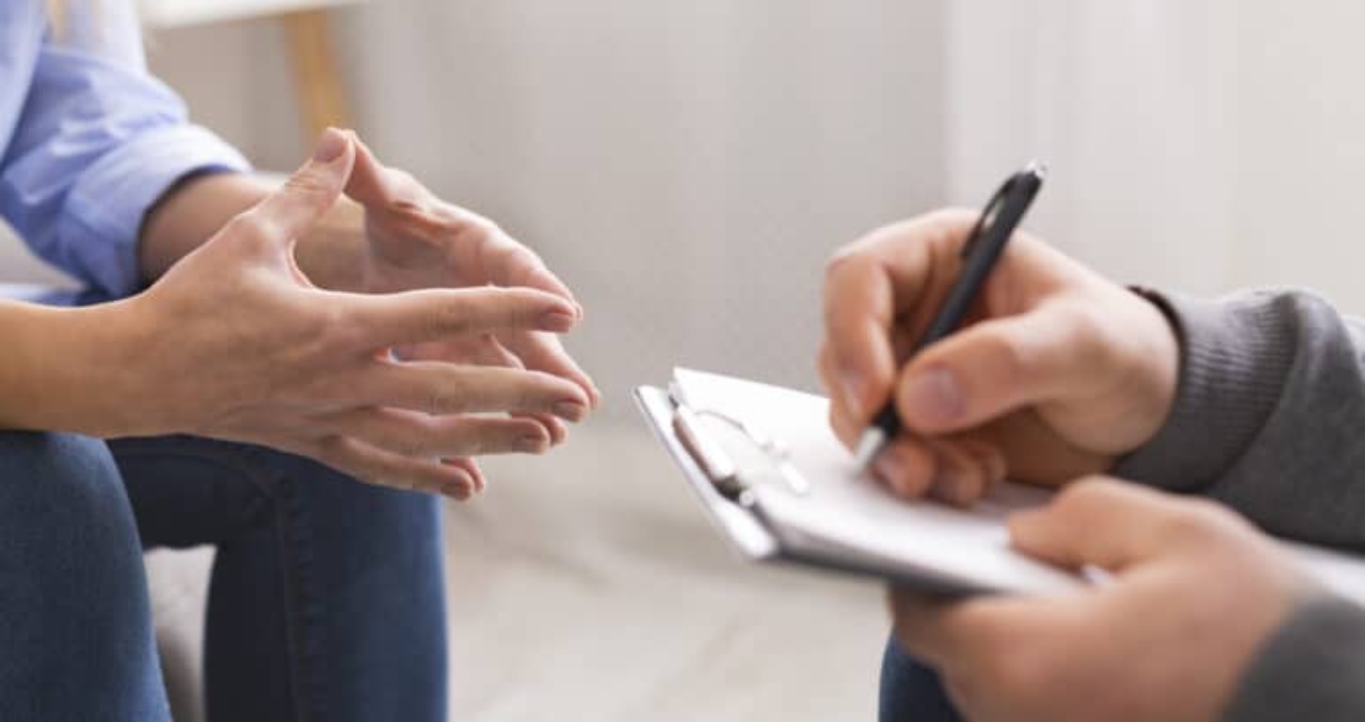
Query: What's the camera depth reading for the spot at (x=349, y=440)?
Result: 108.6 centimetres
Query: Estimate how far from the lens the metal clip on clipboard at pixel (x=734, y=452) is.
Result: 86.7 centimetres
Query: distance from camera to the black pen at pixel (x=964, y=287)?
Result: 86.2 centimetres
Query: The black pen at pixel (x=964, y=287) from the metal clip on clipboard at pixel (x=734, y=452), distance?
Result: 11.1 centimetres
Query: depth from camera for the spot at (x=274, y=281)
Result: 100.2 centimetres
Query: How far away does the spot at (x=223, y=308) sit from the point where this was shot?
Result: 99.5 centimetres
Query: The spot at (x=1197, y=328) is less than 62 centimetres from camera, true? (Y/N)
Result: N
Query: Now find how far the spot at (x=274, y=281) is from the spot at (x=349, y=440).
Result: 11.5 centimetres
